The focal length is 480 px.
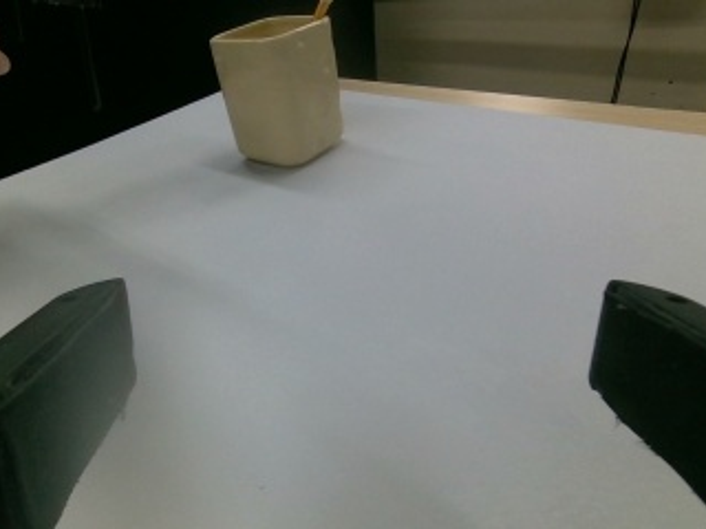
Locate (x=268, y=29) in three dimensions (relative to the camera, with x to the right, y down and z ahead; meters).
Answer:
(-0.078, -0.215, 0.431)

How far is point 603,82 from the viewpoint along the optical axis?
1.363 m

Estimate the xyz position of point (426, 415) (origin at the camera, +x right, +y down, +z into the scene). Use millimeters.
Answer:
(31, 64, 205)

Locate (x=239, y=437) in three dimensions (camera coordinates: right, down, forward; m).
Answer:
(-0.050, 0.075, 0.206)

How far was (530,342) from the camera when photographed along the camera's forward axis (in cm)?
23.1

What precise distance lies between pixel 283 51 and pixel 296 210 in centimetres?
12.3

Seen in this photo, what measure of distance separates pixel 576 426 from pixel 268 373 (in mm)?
135

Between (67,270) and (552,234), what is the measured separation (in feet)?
1.081

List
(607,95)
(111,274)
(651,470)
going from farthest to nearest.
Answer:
(607,95) → (111,274) → (651,470)

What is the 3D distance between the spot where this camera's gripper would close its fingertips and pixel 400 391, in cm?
11.7

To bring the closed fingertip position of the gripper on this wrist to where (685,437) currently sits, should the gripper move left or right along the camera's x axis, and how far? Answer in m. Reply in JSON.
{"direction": "right", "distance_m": 0.047}

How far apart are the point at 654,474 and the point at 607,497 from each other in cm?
1.9

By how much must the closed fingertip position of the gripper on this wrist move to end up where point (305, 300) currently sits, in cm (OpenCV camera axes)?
(-2.8, 1.5, 16.2)

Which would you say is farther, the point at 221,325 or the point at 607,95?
the point at 607,95

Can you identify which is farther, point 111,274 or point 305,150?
point 305,150

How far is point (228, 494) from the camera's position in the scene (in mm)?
185

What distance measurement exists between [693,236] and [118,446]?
1.045ft

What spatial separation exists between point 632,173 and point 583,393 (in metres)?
0.207

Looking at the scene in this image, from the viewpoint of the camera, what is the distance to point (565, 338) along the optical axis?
23.0cm

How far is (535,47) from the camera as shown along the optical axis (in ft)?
4.629

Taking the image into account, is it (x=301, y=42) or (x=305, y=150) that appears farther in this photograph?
(x=305, y=150)

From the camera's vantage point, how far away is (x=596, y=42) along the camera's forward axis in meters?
1.319

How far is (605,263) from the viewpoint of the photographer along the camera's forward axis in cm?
27.0

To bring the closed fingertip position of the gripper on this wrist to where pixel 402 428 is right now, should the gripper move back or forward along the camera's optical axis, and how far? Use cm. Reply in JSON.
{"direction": "forward", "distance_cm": 8.8}

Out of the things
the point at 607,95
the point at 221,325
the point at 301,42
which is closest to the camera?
the point at 221,325

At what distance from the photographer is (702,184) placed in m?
0.322

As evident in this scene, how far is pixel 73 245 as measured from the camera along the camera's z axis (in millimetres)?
360
